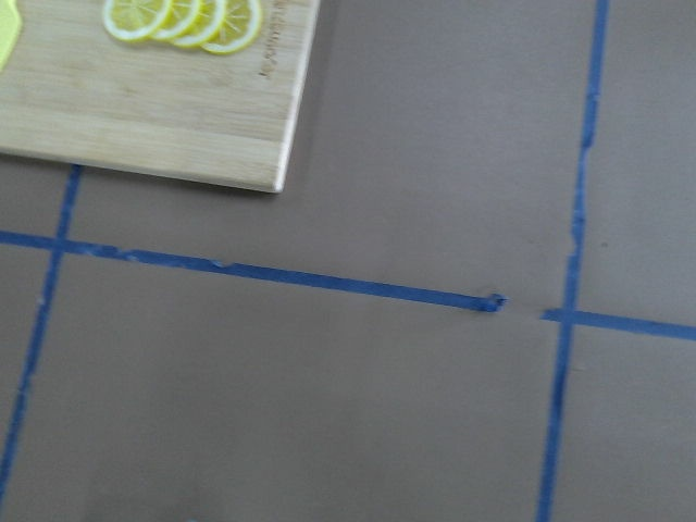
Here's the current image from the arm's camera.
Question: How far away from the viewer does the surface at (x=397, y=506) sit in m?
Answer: 0.371 m

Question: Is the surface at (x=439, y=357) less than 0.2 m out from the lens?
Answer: No

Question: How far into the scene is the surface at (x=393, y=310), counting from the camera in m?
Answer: 0.386 m

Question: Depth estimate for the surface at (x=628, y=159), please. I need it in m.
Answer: 0.397 m

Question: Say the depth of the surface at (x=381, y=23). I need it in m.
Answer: 0.412 m

